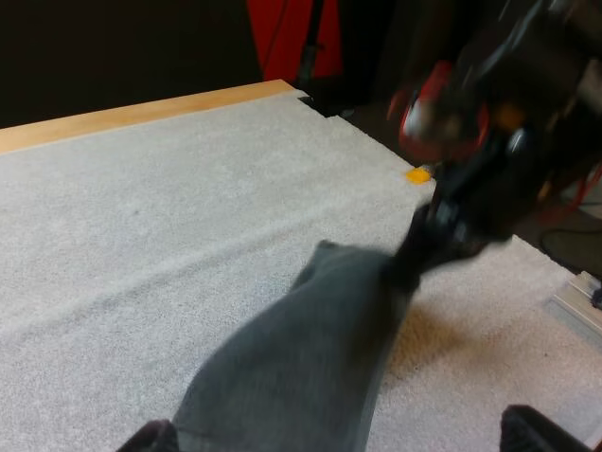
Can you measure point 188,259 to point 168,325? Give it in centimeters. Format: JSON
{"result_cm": 8.9}
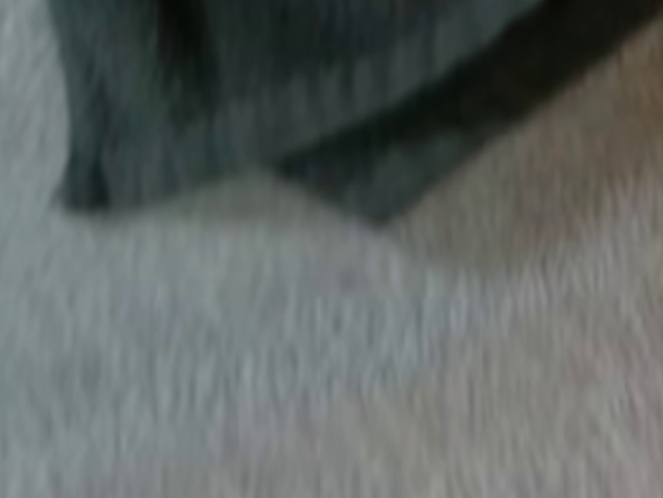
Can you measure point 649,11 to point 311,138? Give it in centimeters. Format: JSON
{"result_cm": 6.7}
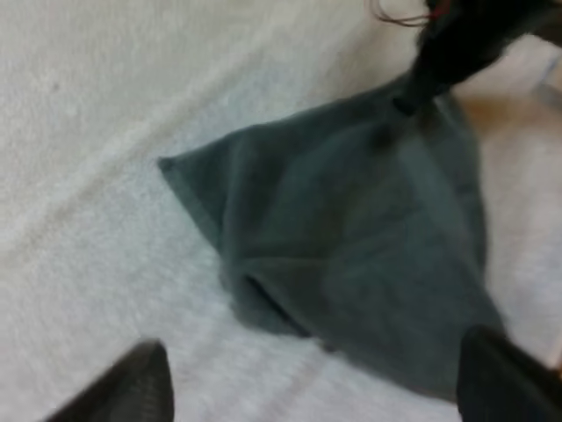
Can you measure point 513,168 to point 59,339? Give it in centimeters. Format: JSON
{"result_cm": 39.0}
